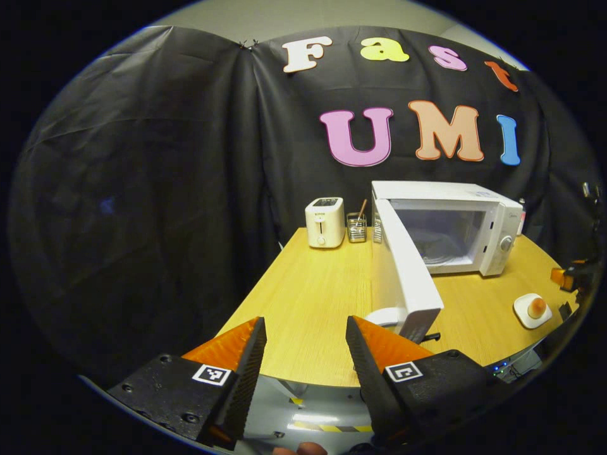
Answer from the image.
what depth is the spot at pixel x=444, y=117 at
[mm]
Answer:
Around 552mm
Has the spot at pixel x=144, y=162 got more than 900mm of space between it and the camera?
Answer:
No
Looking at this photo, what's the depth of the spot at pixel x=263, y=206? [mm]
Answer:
Around 909mm
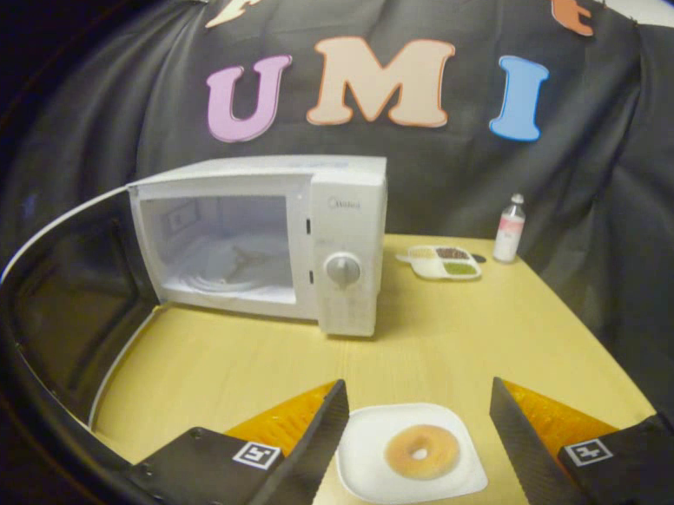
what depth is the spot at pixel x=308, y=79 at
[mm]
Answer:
Around 603mm
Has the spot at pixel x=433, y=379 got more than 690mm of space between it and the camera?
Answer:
No
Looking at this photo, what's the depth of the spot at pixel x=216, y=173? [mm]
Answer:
Around 342mm
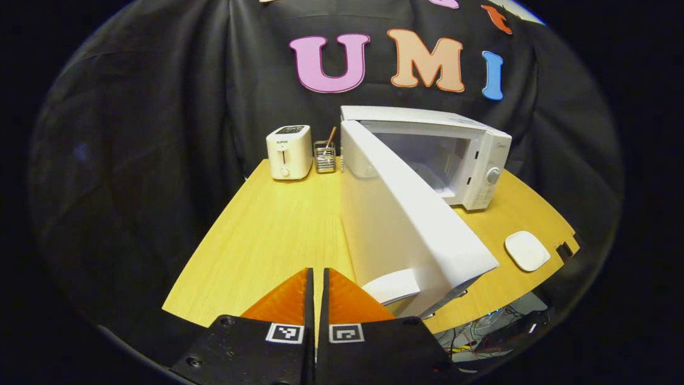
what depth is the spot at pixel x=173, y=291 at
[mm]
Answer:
Around 215mm
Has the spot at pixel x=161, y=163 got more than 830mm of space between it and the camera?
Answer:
No
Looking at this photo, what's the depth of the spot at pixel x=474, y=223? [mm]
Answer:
Around 430mm
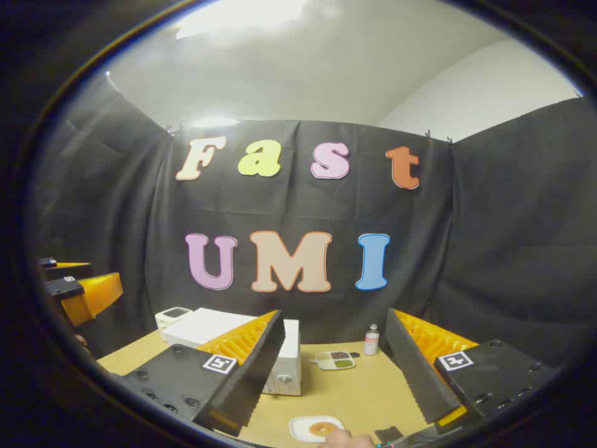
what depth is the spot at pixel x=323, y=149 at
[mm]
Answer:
Around 936mm
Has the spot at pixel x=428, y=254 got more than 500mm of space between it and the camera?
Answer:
Yes
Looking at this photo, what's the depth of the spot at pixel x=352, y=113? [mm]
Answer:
Around 2028mm
